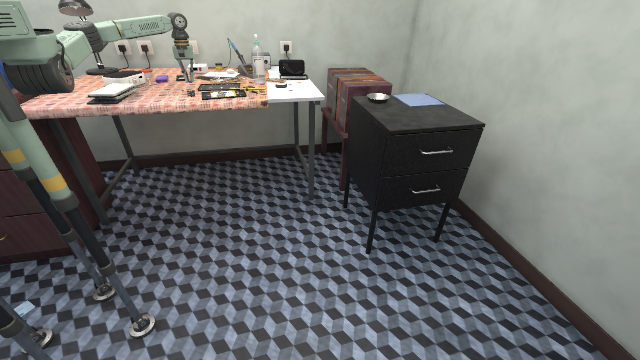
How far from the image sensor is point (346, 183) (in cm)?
174.9

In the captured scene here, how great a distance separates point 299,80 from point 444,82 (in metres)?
0.988

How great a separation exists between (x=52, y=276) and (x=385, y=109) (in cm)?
181.3

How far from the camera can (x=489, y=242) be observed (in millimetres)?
1612

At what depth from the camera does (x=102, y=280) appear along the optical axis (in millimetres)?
1234

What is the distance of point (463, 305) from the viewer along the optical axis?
1275 millimetres

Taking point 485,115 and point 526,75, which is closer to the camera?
point 526,75

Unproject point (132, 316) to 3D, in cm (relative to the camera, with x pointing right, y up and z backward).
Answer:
(-73.8, -53.7, -108.3)

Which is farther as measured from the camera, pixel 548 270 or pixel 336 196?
pixel 336 196

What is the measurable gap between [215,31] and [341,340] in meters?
1.965

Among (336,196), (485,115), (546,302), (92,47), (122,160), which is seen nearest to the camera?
(92,47)

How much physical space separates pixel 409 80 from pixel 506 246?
4.719 feet

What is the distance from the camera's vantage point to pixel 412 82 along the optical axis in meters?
2.231

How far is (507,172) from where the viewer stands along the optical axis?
1460mm

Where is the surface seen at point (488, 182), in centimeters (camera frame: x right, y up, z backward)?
(97.3, -1.4, -158.9)

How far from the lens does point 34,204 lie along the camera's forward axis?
4.071ft

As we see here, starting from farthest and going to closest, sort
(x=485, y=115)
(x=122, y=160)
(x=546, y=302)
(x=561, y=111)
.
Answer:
1. (x=122, y=160)
2. (x=485, y=115)
3. (x=546, y=302)
4. (x=561, y=111)

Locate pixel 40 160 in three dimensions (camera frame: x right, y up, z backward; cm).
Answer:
(-71.0, 5.0, -69.9)

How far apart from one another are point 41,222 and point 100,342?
65.4cm

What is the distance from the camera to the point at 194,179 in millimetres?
2099

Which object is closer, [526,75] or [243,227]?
[526,75]

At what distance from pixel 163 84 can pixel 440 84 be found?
1.741 metres

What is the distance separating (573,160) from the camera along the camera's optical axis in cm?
114.8
